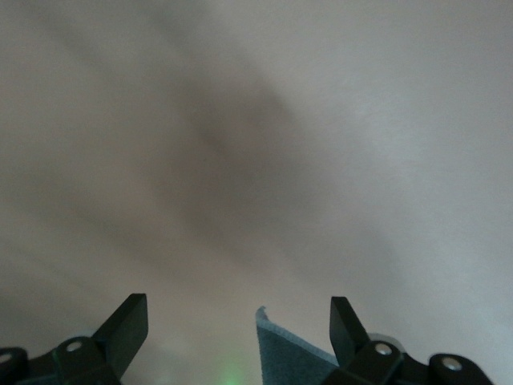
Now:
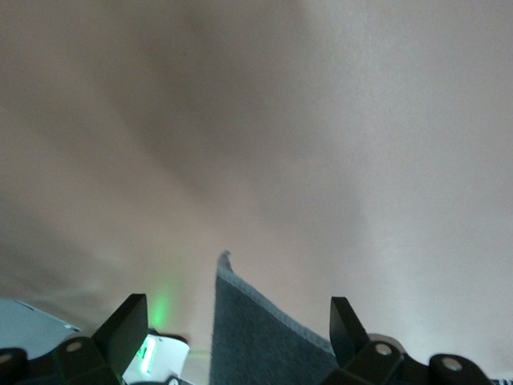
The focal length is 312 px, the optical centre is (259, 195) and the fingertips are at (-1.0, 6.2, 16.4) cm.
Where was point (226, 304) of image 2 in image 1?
[267, 346]
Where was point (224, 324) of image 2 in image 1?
[268, 363]
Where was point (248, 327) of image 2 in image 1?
[288, 362]
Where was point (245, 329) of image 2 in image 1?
[286, 364]
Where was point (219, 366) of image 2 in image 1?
out of view
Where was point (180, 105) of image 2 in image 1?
[210, 197]
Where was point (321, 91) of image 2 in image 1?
[320, 159]
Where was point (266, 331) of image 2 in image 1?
[304, 364]
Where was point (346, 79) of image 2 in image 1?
[338, 145]
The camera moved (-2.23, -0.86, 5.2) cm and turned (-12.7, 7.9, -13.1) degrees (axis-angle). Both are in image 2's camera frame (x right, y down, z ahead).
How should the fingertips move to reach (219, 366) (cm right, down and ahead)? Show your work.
In image 1: out of view, so can't triangulate
Depth ≈ 20.1 cm
Right of the camera = (x − centre x) × depth ÷ focal length = (219 − 259) × 20.1 ÷ 312 = -2.6 cm
Down from the camera = (y − centre y) × depth ÷ focal length = (366 − 195) × 20.1 ÷ 312 = 11.0 cm
Offset = (right, down, depth) − fingertips = (-2.6, 11.0, 20.1) − (-1.0, 6.2, 16.4) = (-1.6, 4.8, 3.7) cm
Is that point where the fingertips would close? no
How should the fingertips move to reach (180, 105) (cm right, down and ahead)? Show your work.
In image 1: (210, 197)
Lens distortion: small
Corrected for the turn = (210, 197) rotated by (12.7, -7.9, 13.1) degrees = (172, 109)
Disparity in x = 172 − 180 = -8 px, too small to triangulate
Depth ≈ 32.7 cm
Right of the camera = (x − centre x) × depth ÷ focal length = (180 − 259) × 32.7 ÷ 312 = -8.3 cm
Down from the camera = (y − centre y) × depth ÷ focal length = (105 − 195) × 32.7 ÷ 312 = -9.4 cm
Offset = (right, down, depth) − fingertips = (-8.3, -9.4, 32.7) − (-1.0, 6.2, 16.4) = (-7.3, -15.6, 16.3) cm
Is that point where the fingertips would close? no
